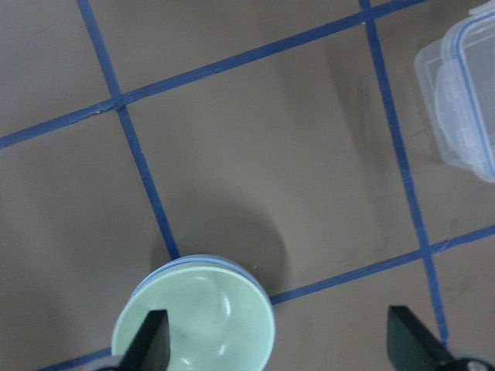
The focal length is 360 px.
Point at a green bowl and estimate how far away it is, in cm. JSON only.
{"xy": [194, 320], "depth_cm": 35.5}
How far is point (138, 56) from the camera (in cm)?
32.8
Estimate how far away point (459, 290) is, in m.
0.374
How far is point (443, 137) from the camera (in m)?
0.343
